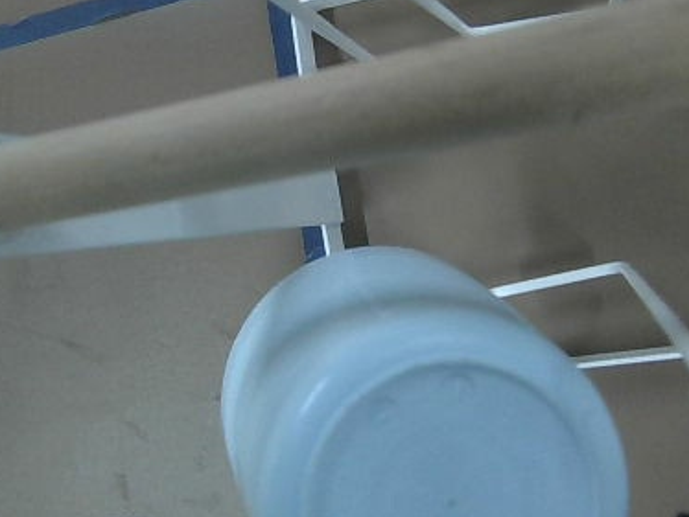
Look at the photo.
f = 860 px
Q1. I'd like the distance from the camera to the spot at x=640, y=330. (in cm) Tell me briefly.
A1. In camera coordinates, the spot at x=640, y=330 has a depth of 26.4 centimetres.

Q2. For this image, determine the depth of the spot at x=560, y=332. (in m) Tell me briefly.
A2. In camera coordinates, the spot at x=560, y=332 has a depth of 0.272 metres.

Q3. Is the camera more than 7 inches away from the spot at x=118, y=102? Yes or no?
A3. Yes

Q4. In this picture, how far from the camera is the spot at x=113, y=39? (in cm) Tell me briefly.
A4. In this image, the depth of the spot at x=113, y=39 is roughly 32.1 centimetres.

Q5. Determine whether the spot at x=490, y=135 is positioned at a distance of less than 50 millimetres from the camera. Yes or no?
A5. No

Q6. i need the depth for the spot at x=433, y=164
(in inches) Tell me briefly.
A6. The spot at x=433, y=164 lies at roughly 11.1 inches from the camera.

